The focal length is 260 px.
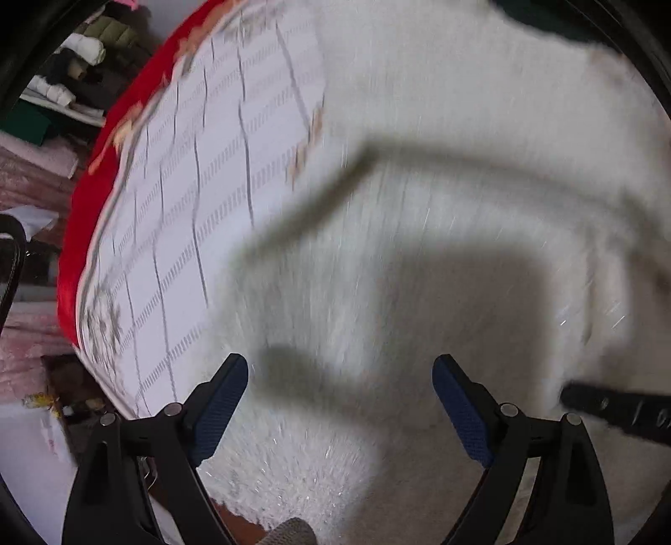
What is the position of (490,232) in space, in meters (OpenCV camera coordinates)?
(0.089, -0.029, 0.122)

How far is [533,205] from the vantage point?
4.52 inches

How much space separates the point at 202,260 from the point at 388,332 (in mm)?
140

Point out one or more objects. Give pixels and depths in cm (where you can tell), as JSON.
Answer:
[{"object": "bed cover", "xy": [188, 209], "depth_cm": 18.8}, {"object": "dark green garment", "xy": [545, 25]}, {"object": "fluffy white sweater", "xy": [419, 251], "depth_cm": 13.1}]

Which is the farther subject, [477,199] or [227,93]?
[227,93]

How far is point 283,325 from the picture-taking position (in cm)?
14.5

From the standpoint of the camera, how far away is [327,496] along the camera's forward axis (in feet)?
0.411

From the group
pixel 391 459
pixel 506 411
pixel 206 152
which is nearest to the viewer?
pixel 506 411

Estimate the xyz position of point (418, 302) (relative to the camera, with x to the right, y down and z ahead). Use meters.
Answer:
(0.045, 0.010, 0.129)

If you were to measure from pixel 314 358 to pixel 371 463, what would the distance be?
0.074m

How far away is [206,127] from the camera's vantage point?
20.0cm

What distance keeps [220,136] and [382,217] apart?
0.554ft

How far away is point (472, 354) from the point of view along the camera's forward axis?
119mm

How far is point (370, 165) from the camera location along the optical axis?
14.1 centimetres

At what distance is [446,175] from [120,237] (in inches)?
13.44

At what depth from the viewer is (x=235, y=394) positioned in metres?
0.096

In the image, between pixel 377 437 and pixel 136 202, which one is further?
pixel 136 202

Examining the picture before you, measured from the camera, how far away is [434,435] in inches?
4.65
